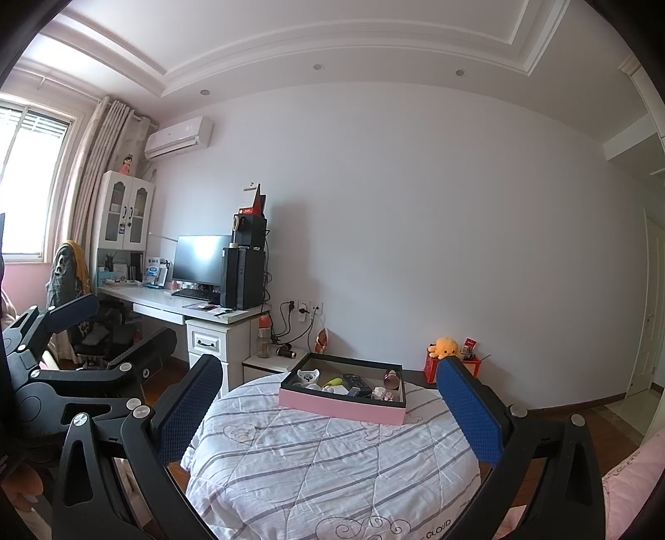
Question: Depth-wise, which is further back, the spot at (137, 448) or the spot at (163, 192)? Return JSON.
Answer: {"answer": "spot at (163, 192)"}

Question: Report the depth value at the spot at (131, 205). Answer in cm. Return JSON.
Answer: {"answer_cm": 180}

Question: What is the depth value of the spot at (230, 491) (cm)? Return JSON.
Answer: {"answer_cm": 26}

